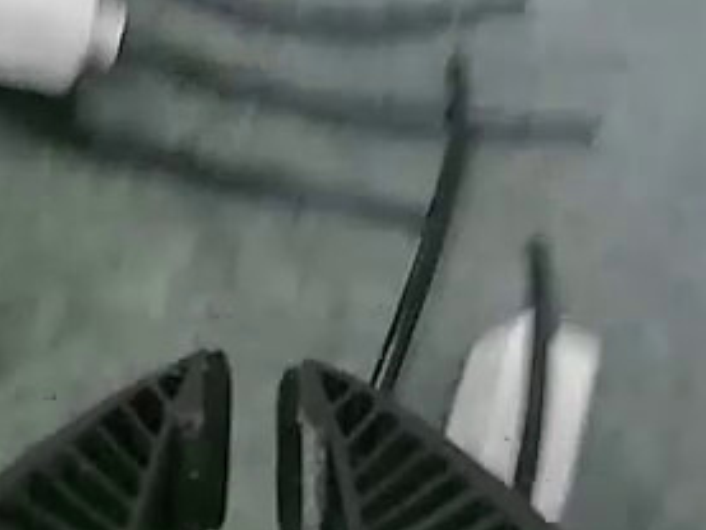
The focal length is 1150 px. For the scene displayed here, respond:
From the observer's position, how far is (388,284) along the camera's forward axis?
10.55 inches

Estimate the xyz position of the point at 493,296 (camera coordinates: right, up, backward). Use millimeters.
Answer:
(33, -7, -275)

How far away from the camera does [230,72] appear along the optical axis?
275mm

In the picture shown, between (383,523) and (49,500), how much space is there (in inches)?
1.13

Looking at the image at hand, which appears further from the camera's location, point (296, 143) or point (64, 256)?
point (296, 143)

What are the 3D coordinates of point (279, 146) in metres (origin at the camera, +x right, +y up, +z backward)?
(-0.018, 0.028, -0.272)

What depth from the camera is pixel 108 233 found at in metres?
0.252

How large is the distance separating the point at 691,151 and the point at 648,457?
0.084 meters

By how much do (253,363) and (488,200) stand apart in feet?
0.241

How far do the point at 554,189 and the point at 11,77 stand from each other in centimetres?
13.5

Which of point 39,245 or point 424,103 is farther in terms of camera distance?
point 424,103

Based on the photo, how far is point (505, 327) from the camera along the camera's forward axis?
247 mm

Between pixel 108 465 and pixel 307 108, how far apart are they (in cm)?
17.9

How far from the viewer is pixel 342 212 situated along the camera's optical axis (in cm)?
27.1

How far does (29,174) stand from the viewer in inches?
9.91

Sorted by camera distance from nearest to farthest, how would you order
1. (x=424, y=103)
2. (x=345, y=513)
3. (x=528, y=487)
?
(x=345, y=513) < (x=528, y=487) < (x=424, y=103)

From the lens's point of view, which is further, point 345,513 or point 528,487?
point 528,487

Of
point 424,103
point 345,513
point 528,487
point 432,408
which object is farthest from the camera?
point 424,103

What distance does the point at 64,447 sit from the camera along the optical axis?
0.105 metres

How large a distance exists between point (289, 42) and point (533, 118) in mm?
67

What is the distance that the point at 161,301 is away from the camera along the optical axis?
0.824ft

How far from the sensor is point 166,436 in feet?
0.363

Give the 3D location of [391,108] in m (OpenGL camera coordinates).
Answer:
(0.010, 0.039, -0.285)
